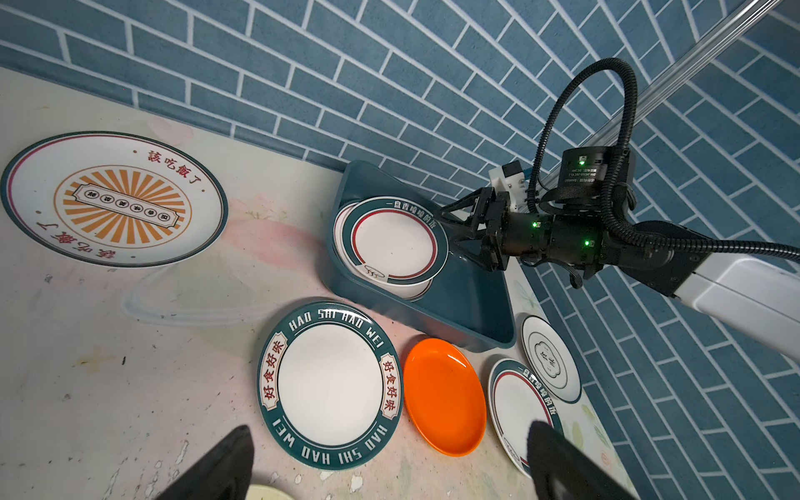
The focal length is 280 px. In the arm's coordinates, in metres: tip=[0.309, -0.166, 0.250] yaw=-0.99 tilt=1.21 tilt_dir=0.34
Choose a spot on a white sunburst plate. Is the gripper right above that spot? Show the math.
White sunburst plate: pixel (109, 196)
Where the gripper would land: (242, 489)
Error right in the picture ≈ -0.213 m
Error up in the picture ≈ 0.243 m
Picture right, in the arm's axes = (cos(yaw), sin(yaw)) = (cos(-0.99), sin(-0.99)) = (0.549, -0.836)
Picture up, in the arm's axes = (-sin(yaw), cos(yaw)) = (0.836, 0.549)
Move = error right × picture right + error up × picture up = -0.213 × (0.549, -0.836) + 0.243 × (0.836, 0.549) = (0.086, 0.311) m
Goal = tip + move = (0.309, -0.166) + (0.086, 0.311) = (0.395, 0.145) m
Distance to move = √(0.086² + 0.311²) = 0.323 m
Lined up (within 0.02 m)? 0.323 ≥ 0.02, so no
